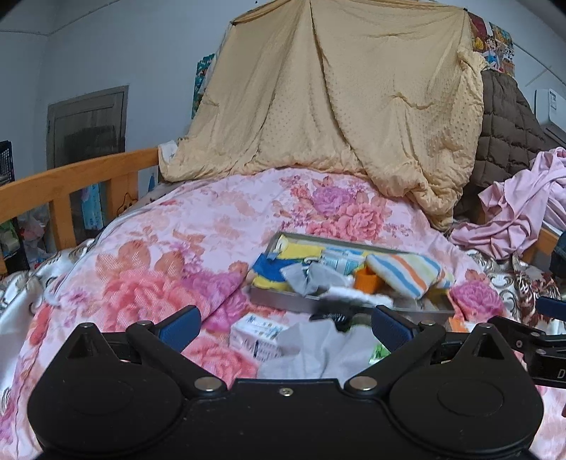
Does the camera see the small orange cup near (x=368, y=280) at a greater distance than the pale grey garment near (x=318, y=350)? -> yes
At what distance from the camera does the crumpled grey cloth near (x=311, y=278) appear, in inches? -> about 16.0 in
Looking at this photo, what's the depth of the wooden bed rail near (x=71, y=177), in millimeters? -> about 375 mm
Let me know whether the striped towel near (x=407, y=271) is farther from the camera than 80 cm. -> no
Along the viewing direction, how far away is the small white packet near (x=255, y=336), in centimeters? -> about 30.1 cm
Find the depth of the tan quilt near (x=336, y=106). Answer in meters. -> about 0.912 m
